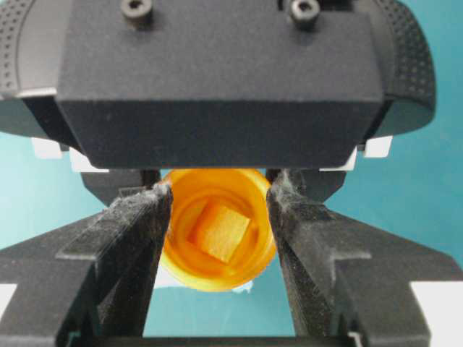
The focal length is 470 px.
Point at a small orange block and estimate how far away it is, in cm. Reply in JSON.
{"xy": [221, 227], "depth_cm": 21.9}
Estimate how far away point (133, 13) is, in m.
0.067
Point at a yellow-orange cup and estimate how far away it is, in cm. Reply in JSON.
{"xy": [219, 245], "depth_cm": 21.7}
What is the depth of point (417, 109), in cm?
8.0
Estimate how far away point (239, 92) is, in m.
0.068
